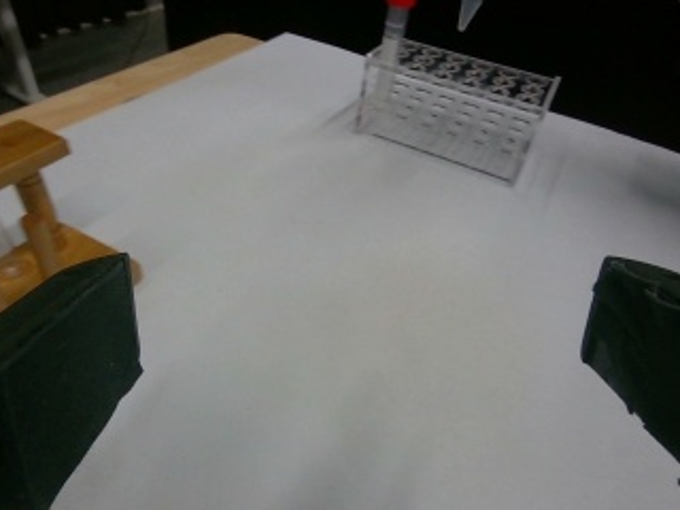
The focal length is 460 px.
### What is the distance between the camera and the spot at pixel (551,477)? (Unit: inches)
8.7 in.

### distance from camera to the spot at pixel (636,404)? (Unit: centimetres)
7.7 cm.

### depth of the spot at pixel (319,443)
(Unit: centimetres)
21.7 cm.

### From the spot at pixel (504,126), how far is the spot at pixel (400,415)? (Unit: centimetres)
27.3 cm.

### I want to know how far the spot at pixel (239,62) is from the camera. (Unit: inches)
21.2 in.

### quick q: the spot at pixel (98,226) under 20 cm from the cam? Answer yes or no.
No.

